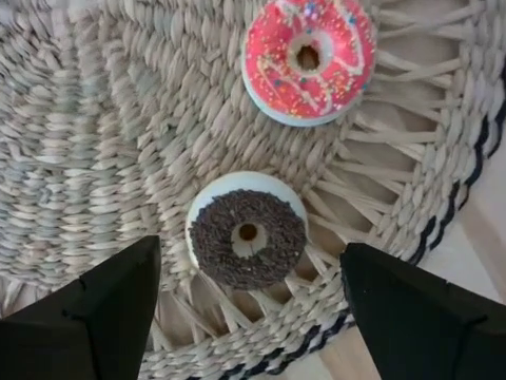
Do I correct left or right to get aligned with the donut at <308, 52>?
right
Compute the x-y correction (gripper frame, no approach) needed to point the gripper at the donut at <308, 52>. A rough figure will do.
2 cm right, 6 cm up
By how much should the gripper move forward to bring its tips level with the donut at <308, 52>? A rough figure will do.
4 cm
